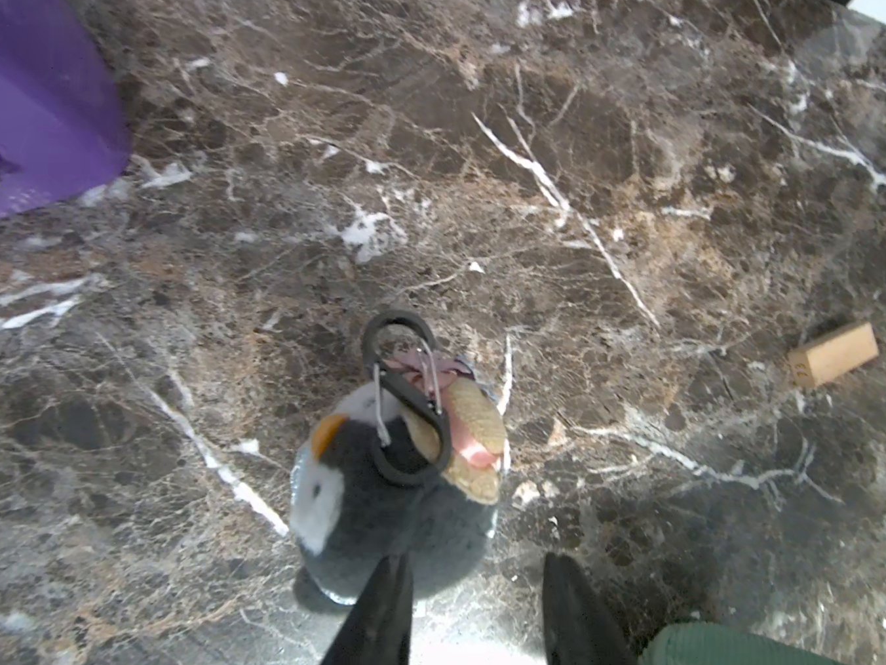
1. If I slice the image with a vertical cut through the gripper, which piece, right or left, would not contain the wooden block @ (845, 349)?
Left
2. Wiping the photo from its right edge toward its left edge, which gets reached sooner, the wooden block @ (845, 349) or the black carabiner @ (386, 319)?
The wooden block
